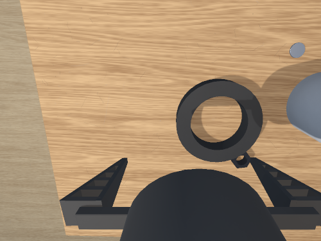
Is point (94,230) less than 0.7m out from the lens?
yes
the coin at (297,50) vs the nut at (242,161), which is further away
Answer in a sentence.
The nut is further.
What's the distance from my viewpoint to point (155,129)? Tell me briefly.
Approximately 0.275m.
